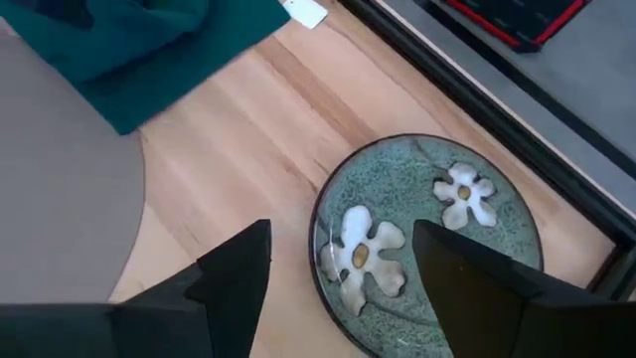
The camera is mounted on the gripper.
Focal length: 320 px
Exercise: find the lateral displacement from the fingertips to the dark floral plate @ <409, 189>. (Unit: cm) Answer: right by 8.1
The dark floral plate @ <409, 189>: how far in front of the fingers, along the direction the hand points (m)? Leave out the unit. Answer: 0.195
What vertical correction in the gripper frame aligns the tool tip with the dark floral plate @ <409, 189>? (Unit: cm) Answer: down by 6.4
